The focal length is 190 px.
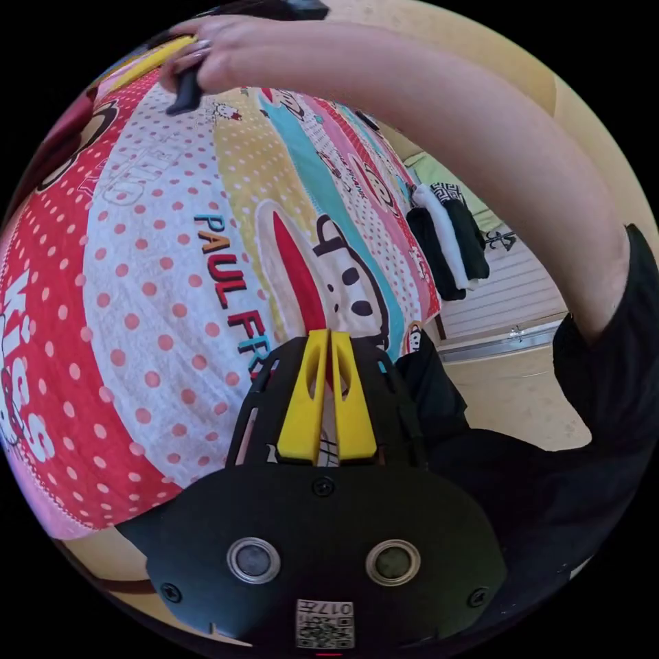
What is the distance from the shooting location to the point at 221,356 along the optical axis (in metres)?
0.100

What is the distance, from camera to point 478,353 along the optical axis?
1.560m

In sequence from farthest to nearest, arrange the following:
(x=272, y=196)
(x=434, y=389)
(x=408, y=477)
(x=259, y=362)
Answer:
(x=434, y=389)
(x=272, y=196)
(x=259, y=362)
(x=408, y=477)

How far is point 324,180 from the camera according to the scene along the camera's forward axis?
0.754 feet

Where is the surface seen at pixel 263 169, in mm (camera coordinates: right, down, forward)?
(-73, -176, 150)

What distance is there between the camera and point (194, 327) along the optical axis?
91 mm

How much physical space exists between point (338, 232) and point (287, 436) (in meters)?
0.218

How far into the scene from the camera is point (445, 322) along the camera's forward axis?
2.361 metres

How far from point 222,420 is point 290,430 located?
0.060 metres

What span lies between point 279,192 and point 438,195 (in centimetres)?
52.0

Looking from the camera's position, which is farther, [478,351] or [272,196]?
[478,351]

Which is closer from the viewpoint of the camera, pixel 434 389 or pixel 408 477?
pixel 408 477

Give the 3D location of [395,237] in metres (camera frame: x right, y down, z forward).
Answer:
(0.128, -0.206, 0.359)

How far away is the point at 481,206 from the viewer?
4.238 feet

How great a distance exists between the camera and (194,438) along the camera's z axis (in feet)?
0.272

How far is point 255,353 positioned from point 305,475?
0.276 feet

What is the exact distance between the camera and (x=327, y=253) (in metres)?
0.182

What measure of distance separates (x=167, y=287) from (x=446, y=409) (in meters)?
0.536

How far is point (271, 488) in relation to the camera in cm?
4.4

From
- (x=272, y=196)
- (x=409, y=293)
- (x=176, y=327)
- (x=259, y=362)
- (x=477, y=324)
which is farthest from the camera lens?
(x=477, y=324)

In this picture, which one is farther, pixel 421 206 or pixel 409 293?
pixel 421 206

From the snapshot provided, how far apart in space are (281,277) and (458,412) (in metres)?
0.511

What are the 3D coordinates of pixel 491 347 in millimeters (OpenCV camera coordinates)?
(1489, 103, 1448)
